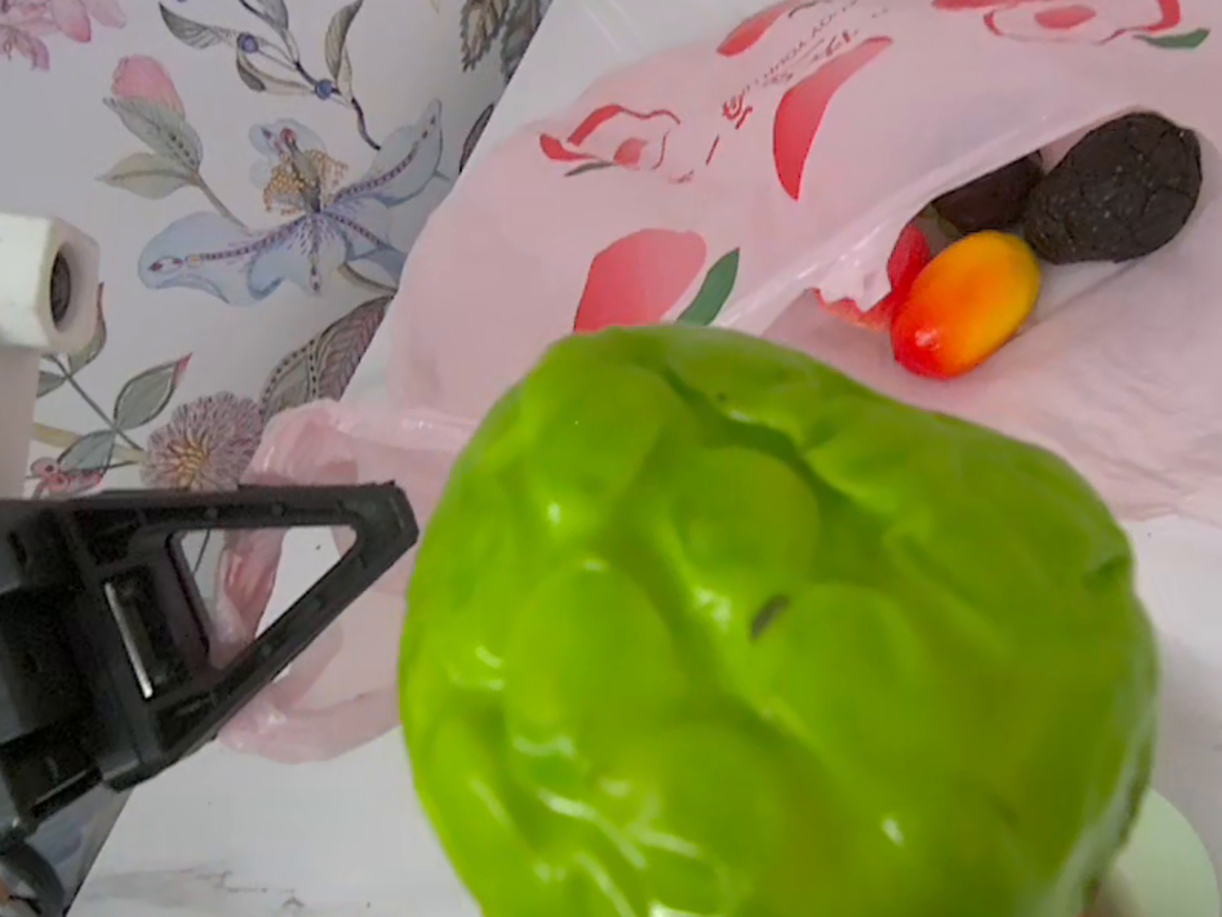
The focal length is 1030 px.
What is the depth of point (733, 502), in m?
0.08
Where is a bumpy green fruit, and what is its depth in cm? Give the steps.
Pixel: (781, 657)
Edge pixels: (409, 607), (1098, 879)
Size in pixels = sqrt((1098 - 409)^2 + (879 - 607)^2) = 741 px
Physical size ≈ 5.8 cm
Distance from the camera = focal length * physical size / size in pixels = 1030 * 5.8 / 741 = 8.1 cm
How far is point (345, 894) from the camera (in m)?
0.55
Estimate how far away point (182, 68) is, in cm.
64.3
